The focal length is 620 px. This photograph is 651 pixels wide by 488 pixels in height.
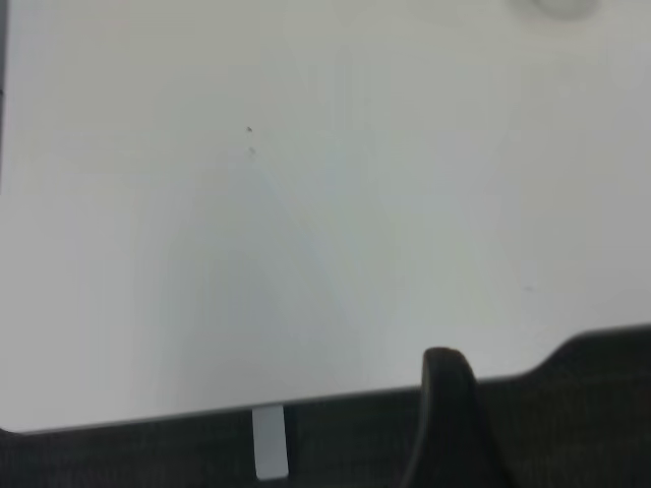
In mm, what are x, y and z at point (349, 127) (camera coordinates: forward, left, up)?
(538, -15, 107)

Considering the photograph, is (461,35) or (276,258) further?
(461,35)

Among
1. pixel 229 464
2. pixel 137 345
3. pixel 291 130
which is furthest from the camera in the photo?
pixel 229 464

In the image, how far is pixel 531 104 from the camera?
1.772 feet

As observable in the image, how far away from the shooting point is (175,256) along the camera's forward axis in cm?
50.1

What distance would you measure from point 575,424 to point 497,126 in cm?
85.1

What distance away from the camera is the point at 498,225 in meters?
0.502

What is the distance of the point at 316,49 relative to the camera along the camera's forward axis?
56.6cm

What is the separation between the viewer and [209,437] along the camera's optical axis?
119.6cm

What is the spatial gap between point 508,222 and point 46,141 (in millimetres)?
396

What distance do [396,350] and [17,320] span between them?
0.292 meters

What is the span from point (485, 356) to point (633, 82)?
0.280 meters

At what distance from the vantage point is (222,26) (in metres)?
0.577

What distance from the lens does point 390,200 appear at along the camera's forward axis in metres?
0.513

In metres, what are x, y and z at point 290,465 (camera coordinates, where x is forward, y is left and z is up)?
(1.174, 0.079, -0.401)

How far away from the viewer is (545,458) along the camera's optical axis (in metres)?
1.178

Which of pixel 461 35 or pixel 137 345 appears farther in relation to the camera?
pixel 461 35

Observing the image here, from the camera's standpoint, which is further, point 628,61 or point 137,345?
point 628,61

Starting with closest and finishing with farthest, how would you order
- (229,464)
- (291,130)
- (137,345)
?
1. (137,345)
2. (291,130)
3. (229,464)

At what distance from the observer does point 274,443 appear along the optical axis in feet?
3.862

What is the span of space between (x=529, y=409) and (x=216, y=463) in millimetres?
604

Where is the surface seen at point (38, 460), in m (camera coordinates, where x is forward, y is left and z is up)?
(1.198, 0.560, -0.398)

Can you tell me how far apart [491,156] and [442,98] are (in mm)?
69
